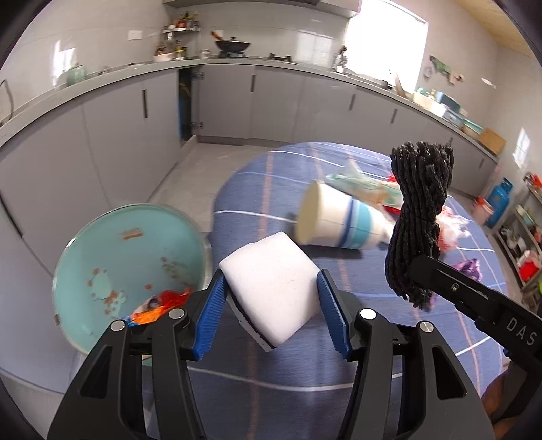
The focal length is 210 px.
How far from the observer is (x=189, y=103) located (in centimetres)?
149.1

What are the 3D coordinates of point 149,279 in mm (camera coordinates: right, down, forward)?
(-239, 112, 349)

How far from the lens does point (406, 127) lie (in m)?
1.51

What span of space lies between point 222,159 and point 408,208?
5.315 ft

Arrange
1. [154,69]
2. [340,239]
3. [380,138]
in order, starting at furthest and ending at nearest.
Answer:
[380,138] > [154,69] > [340,239]

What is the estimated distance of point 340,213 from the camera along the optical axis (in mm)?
196

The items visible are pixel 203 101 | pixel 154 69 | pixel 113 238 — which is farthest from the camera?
pixel 203 101

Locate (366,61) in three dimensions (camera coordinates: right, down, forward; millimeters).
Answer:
(1005, -1710, 1552)

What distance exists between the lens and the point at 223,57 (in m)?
1.34

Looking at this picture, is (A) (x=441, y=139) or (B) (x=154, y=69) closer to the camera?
(B) (x=154, y=69)

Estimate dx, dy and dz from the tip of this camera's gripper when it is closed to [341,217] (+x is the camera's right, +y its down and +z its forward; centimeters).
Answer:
(6.9, -4.0, 6.5)

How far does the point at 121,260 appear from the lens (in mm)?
284

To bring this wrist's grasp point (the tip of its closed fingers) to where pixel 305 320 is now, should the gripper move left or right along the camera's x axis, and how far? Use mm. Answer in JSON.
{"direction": "right", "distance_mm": 19}

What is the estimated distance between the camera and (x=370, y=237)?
0.684 ft

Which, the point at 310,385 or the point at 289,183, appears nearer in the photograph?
the point at 310,385

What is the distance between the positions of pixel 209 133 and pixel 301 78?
0.92m

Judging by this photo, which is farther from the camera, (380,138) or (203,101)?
(380,138)

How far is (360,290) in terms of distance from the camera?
19.6 cm

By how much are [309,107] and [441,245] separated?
1.60 metres

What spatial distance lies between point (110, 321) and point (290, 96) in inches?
68.49

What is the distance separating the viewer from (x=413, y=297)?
11.8 cm

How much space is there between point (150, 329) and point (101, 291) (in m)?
0.30

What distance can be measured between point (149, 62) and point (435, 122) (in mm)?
2648

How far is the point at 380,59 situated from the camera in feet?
4.92

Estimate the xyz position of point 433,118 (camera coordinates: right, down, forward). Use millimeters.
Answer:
(1576, -1012, 1374)

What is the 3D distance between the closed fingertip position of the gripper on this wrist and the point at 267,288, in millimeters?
25

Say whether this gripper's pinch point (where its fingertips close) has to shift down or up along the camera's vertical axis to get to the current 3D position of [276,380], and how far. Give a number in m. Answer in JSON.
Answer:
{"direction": "down", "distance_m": 0.085}
